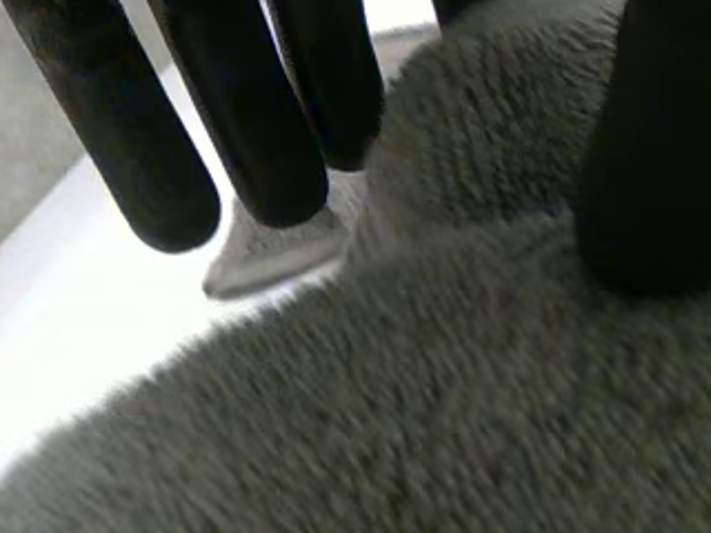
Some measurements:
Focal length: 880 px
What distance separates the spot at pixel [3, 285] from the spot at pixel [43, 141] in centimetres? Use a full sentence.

Taking depth into account, the spot at pixel [3, 285] and the spot at pixel [43, 141] are 19.8 centimeters apart.

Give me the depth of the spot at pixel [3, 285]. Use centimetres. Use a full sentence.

The picture puts the spot at pixel [3, 285] at a depth of 58.7 centimeters.

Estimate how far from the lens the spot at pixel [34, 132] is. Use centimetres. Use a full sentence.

The camera sees the spot at pixel [34, 132] at a depth of 74.0 centimeters.

